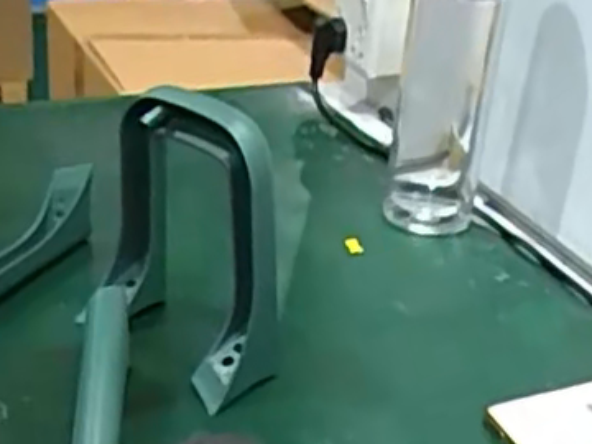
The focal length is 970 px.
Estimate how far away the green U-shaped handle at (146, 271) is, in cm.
56.8
